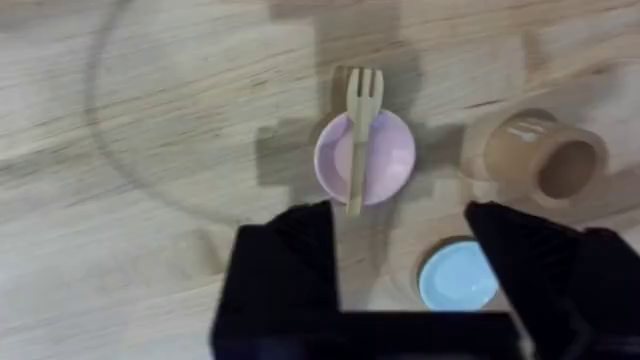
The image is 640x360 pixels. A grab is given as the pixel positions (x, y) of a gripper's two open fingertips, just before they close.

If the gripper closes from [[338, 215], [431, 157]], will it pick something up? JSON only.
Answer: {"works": false, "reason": "slips"}

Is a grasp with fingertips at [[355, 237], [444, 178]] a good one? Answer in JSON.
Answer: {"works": false, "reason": "misses"}

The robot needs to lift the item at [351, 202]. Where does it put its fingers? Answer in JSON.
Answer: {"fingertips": [[307, 174], [406, 113]]}

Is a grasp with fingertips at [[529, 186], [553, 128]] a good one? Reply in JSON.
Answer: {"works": false, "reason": "too_narrow"}

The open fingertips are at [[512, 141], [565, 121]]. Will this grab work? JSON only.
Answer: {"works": false, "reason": "too_narrow"}

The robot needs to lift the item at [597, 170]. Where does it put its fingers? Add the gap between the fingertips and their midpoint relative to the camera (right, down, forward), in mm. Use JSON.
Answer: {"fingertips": [[511, 202], [569, 109]], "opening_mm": 80, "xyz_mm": [171, -20, 280]}

